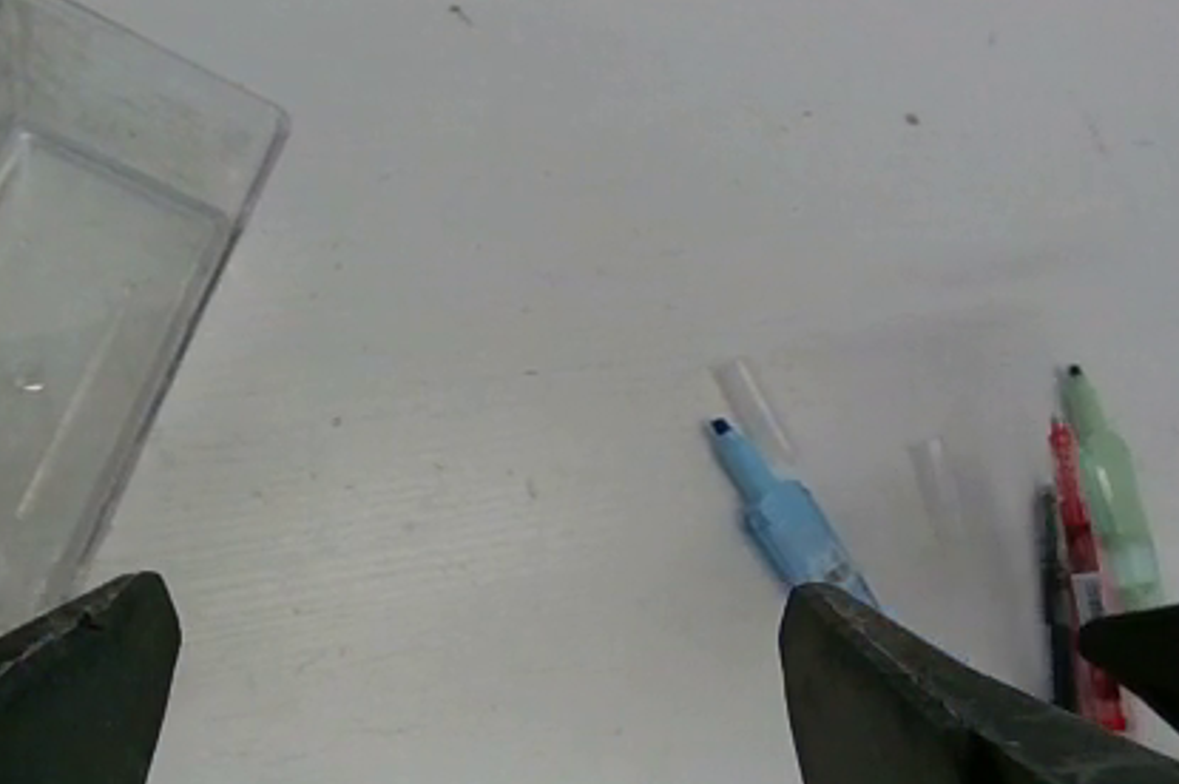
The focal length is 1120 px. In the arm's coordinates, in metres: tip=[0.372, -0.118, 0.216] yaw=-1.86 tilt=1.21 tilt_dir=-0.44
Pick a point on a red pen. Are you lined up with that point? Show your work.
Red pen: at (1080, 546)
Spot straight below the gripper: (249, 719)
Offset right in the image ~ 0.325 m
Offset up in the image ~ 0.078 m
Image right, in the arm's axes = (cos(yaw), sin(yaw)) = (cos(-1.86), sin(-1.86)) = (-0.285, -0.958)
Image up, in the arm's axes = (-sin(yaw), cos(yaw)) = (0.958, -0.285)
Move = offset right * image right + offset up * image up = 0.325 * (-0.285, -0.958) + 0.078 * (0.958, -0.285) = (-0.018, -0.334) m
Target = tip + move = (0.372, -0.118) + (-0.018, -0.334) = (0.354, -0.452) m
Length of the move = sqrt((-0.018)**2 + (-0.334)**2) = 0.334 m
Lined up (within 0.02 m)? 0.334 >= 0.02, so no
